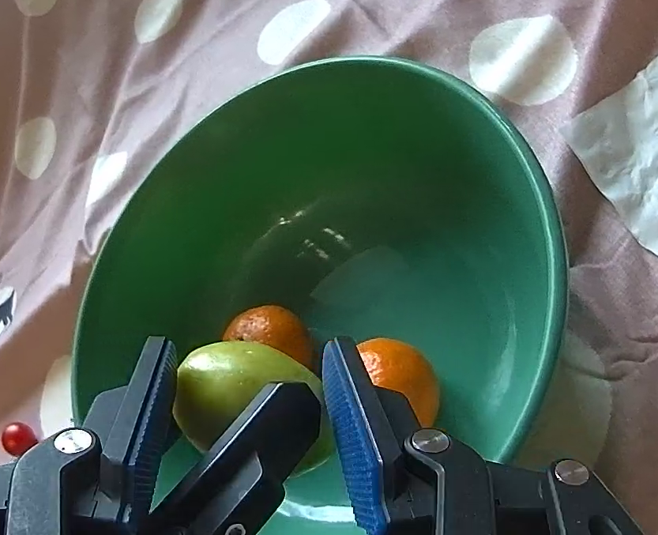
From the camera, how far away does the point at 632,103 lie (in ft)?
0.64

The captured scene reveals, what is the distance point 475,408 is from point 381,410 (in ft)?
0.34

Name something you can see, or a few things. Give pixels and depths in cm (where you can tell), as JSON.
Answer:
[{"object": "pear-like green fruit", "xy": [245, 386]}, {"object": "green bowl", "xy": [505, 189], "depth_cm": 15.9}]

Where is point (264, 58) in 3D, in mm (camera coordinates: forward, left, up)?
(339, 45, 157)

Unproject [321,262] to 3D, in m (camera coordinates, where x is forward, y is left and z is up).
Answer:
(0.240, 0.003, 0.002)

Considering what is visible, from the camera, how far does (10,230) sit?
448 millimetres

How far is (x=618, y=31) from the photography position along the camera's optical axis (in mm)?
201

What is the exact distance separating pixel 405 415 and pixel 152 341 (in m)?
0.06

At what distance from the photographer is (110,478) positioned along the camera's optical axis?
7.0 centimetres

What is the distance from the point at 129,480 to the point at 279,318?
141 mm

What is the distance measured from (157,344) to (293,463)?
0.137ft

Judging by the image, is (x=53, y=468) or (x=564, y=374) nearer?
(x=53, y=468)

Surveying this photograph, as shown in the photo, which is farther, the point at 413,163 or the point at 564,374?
the point at 413,163

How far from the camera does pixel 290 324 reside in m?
0.21

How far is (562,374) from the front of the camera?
169mm

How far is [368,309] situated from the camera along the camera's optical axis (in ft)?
0.73

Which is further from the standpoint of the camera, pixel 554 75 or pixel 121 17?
pixel 121 17

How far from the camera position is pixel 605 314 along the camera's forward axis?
171 millimetres
